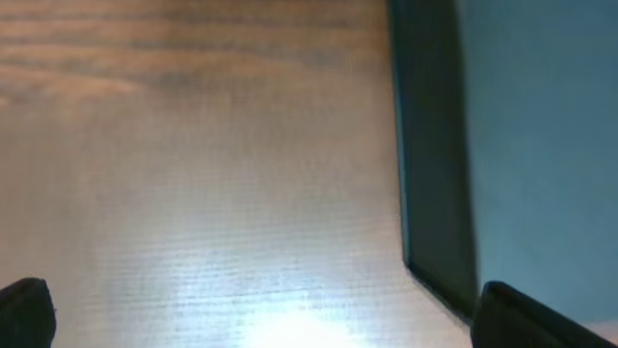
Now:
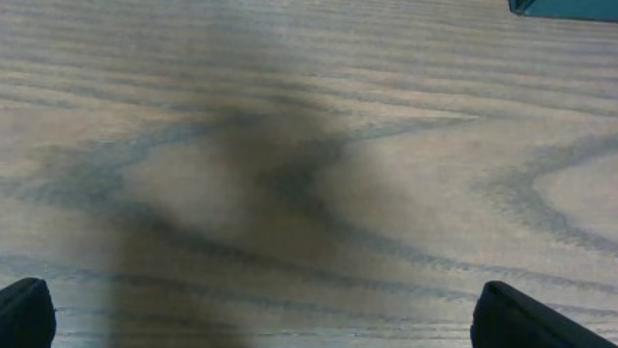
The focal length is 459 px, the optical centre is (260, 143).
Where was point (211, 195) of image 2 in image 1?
out of view
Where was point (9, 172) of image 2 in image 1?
out of view
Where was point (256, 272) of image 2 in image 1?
out of view
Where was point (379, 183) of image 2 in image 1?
out of view
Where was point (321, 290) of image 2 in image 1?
out of view
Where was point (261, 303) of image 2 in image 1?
out of view
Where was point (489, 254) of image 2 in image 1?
out of view
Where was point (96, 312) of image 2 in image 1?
out of view
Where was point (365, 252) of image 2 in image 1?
out of view
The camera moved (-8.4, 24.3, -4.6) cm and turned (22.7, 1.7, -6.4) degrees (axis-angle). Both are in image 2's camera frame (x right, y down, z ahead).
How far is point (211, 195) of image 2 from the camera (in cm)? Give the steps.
Same point in image 1: out of view, so can't triangulate
Depth by eye ≈ 20.7 cm
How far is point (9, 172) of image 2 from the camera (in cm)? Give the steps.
Same point in image 1: out of view, so can't triangulate
Depth by eye ≈ 20.3 cm
